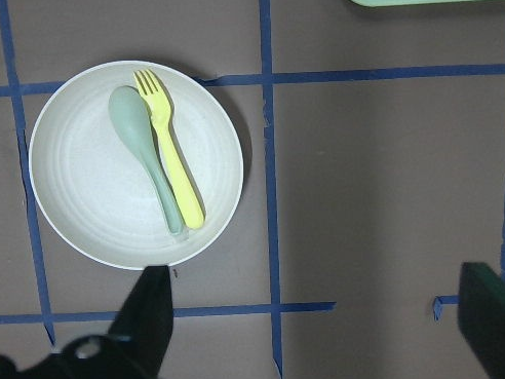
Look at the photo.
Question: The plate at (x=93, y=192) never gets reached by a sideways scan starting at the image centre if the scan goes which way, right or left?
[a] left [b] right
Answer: b

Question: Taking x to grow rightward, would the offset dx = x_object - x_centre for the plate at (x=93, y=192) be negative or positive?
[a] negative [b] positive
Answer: a

